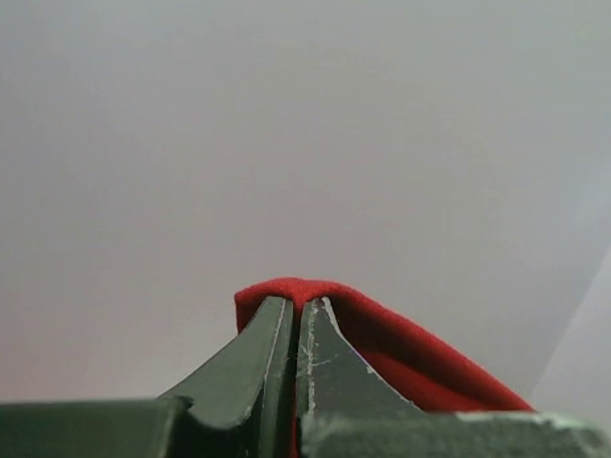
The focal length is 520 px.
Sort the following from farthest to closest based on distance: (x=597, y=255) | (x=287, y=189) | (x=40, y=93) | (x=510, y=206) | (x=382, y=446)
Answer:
(x=597, y=255), (x=510, y=206), (x=287, y=189), (x=40, y=93), (x=382, y=446)

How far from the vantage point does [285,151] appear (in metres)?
0.80

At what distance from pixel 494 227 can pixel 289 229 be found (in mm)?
388

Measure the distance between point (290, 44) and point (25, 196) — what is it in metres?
0.43

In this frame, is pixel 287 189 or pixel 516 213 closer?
pixel 287 189

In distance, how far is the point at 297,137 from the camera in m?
0.80

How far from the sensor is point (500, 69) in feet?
2.73

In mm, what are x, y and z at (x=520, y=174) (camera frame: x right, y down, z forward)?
(391, -98, 915)

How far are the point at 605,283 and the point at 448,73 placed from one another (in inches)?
23.24

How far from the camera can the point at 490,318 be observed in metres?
1.02

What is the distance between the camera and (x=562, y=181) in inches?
37.06

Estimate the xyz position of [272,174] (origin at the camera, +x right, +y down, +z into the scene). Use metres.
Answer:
(-0.051, -0.085, 0.808)

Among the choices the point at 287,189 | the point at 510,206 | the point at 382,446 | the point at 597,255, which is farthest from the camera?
the point at 597,255

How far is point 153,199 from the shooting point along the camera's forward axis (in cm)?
78.0

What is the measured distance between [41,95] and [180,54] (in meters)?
0.19

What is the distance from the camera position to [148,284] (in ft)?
2.71

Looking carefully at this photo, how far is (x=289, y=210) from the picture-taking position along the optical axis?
83.6 centimetres

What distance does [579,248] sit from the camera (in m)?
1.01

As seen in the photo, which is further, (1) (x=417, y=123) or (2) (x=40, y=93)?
(1) (x=417, y=123)

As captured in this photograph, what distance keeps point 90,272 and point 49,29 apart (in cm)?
34.9

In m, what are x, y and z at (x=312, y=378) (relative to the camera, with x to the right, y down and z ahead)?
(0.001, 0.024, 0.084)

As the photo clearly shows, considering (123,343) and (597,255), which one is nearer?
(123,343)

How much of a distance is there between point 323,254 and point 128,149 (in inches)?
13.84
